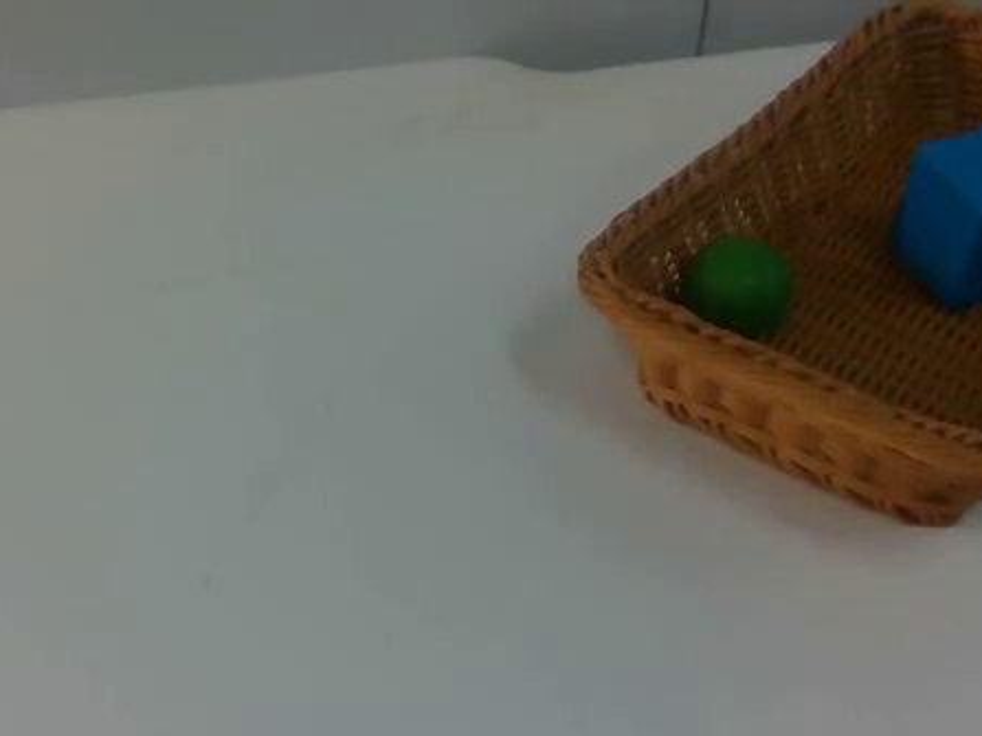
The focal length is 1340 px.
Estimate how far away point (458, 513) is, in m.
0.529
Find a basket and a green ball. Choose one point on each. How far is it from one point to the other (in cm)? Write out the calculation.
Basket: pixel (776, 409), depth ≈ 49.5 cm
Green ball: pixel (737, 282), depth ≈ 54.0 cm
Difference across the image ≈ 5.5 cm
Depth difference = 54.0 - 49.5 = 4.5 cm
Straight-line distance = √(difference across the image² + depth difference²) = √(5.5² + 4.5²) = 7.1 cm
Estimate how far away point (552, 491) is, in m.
0.535
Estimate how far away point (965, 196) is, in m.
0.538
